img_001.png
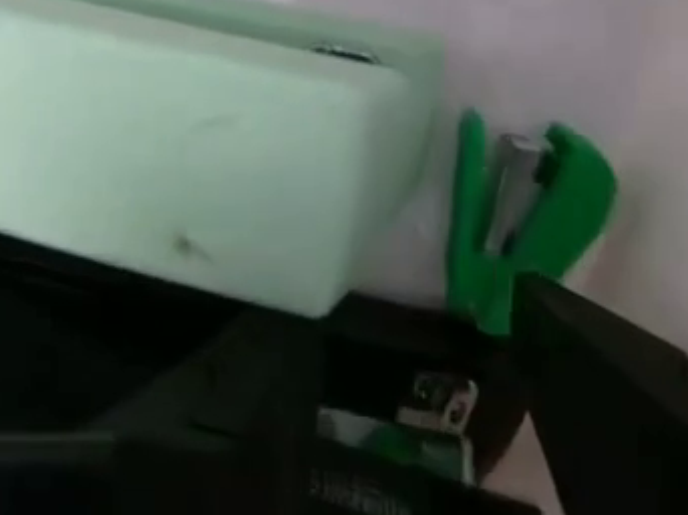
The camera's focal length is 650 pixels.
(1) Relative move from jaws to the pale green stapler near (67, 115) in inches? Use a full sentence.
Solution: I can touch the pale green stapler near (67, 115) with my fingertips by moving 1.7 inches left, 1.4 inches up and 0.9 inches back.
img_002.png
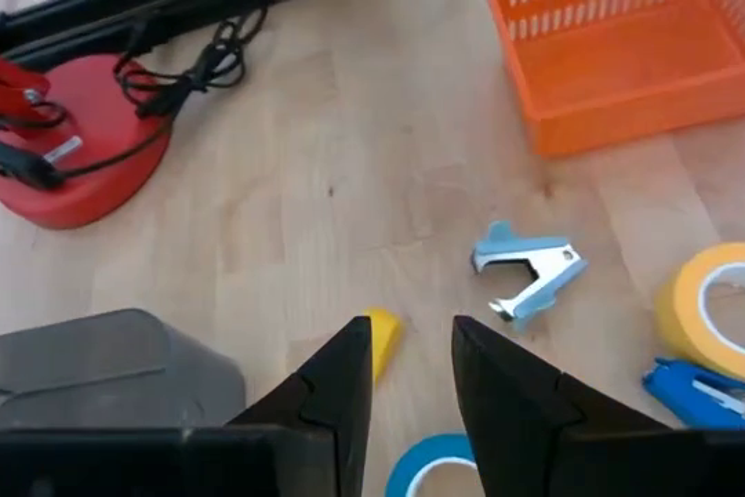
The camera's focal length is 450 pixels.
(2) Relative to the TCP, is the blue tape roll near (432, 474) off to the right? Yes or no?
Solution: yes
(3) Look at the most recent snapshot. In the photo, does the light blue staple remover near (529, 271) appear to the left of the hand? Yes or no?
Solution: no
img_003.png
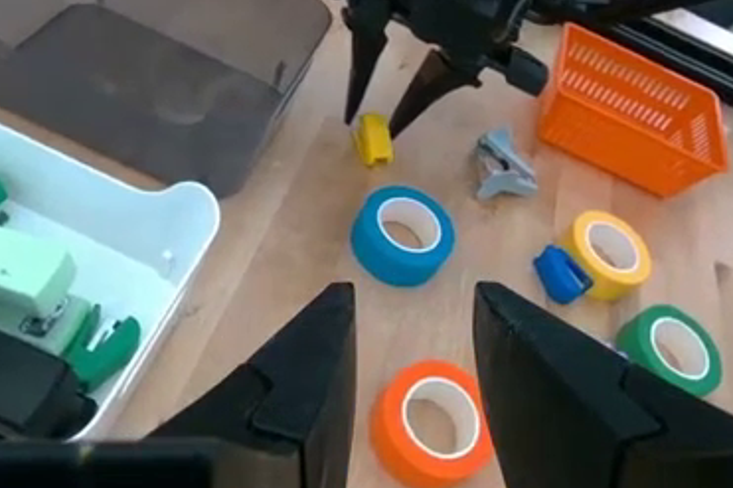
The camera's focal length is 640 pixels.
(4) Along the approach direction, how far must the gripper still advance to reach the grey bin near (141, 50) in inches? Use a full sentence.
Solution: Only counting the approach direction, the grey bin near (141, 50) is forward of the fingertip plane by 14.4 inches.
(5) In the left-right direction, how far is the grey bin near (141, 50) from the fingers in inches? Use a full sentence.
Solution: The left/right gap between the gripper fingers and the grey bin near (141, 50) measures 6.4 inches left.
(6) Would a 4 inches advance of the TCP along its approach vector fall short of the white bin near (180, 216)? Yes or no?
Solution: yes
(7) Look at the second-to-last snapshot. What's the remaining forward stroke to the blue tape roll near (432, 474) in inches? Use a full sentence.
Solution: Counting only the direction the gripper points, the blue tape roll near (432, 474) is ahead of the jaw tips by 2.7 inches.
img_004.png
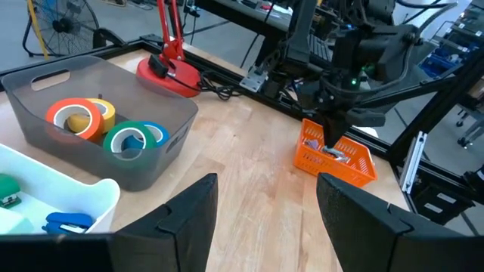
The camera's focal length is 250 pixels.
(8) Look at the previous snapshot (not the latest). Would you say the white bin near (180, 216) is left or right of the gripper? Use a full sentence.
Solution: Relative to my fingers, the white bin near (180, 216) is on my left.
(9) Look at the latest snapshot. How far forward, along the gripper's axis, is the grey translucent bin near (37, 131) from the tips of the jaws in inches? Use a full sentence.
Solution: Moving straight along its axis, the tool tip reaches the level of the grey translucent bin near (37, 131) after 6.8 inches.
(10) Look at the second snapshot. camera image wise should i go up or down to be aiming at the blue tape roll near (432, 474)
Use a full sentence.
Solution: In the wrist camera frame, the gripper points at the blue tape roll near (432, 474) by going down.
